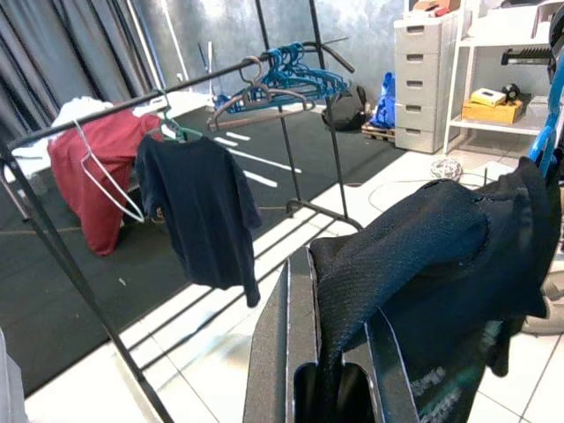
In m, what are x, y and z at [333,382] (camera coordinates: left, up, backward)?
(-0.010, -0.034, -0.069)

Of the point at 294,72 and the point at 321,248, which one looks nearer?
the point at 321,248

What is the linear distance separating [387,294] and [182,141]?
37.31 inches

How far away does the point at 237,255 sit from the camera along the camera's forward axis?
1.046 m

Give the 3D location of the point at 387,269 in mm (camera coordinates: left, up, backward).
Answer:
(-23, -13, -79)

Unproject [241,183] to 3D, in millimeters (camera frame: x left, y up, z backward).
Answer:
(113, 66, -940)

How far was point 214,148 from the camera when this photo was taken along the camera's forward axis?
0.936 m

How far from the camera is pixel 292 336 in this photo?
7.1 centimetres

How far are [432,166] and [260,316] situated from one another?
2.014m

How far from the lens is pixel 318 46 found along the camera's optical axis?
112.5cm

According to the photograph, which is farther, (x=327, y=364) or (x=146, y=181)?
(x=146, y=181)

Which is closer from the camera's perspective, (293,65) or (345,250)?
(345,250)

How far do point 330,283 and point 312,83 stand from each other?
3.773 feet

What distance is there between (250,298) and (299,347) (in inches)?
41.83

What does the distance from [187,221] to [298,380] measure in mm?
978

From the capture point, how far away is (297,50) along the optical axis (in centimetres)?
110.0

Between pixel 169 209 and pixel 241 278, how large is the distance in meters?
0.296

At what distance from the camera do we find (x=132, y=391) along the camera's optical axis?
3.596 feet

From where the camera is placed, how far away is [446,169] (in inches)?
72.52

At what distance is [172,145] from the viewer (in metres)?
0.934

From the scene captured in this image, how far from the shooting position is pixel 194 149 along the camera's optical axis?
0.939 metres
